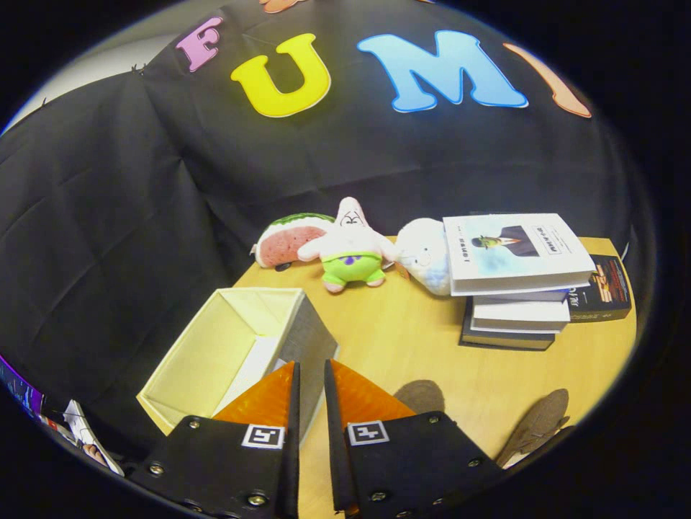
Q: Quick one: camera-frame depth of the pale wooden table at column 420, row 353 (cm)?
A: Somewhere near 34.8 cm.
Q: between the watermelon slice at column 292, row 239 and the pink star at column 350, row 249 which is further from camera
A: The watermelon slice is farther.
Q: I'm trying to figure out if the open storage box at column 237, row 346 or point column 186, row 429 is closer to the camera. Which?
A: Point column 186, row 429, by the look of it.
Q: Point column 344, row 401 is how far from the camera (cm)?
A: Somewhere near 9.0 cm.
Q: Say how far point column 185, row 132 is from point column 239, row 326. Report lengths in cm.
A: My estimate is 91.6 cm.
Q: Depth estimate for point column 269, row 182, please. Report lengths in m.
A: 0.734 m from the camera.
